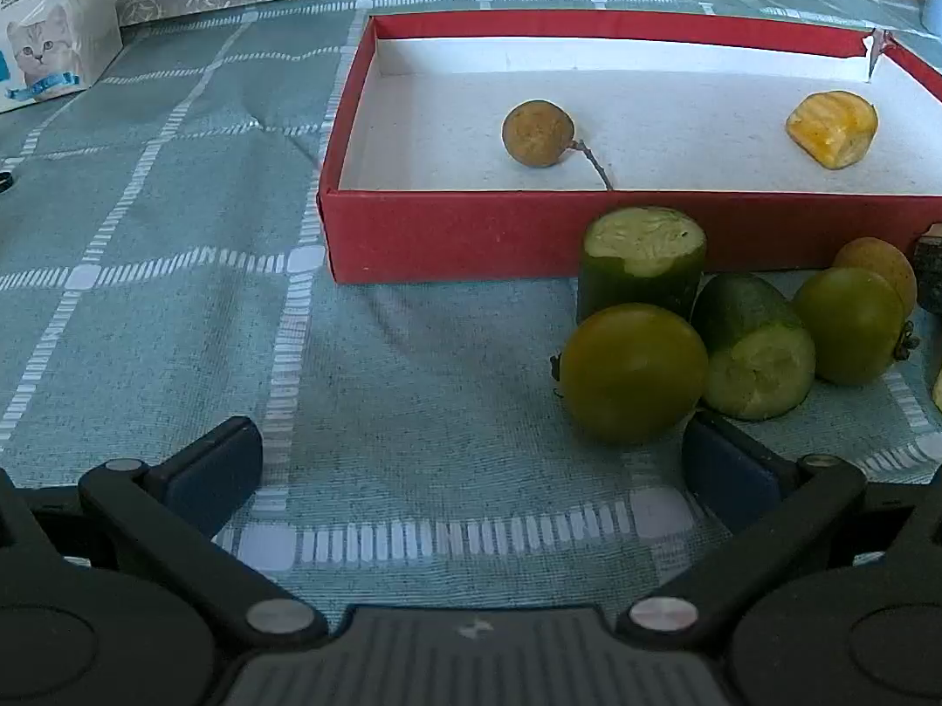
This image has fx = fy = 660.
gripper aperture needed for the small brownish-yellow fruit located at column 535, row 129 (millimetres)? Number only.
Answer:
26
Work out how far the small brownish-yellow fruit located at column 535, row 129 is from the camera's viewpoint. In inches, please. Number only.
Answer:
9.5
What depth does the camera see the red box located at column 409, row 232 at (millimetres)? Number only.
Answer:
189
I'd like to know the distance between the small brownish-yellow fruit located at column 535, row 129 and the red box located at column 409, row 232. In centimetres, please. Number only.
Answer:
7.9
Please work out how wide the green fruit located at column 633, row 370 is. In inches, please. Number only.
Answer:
1.4
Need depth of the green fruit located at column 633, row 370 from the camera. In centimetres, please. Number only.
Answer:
14.0
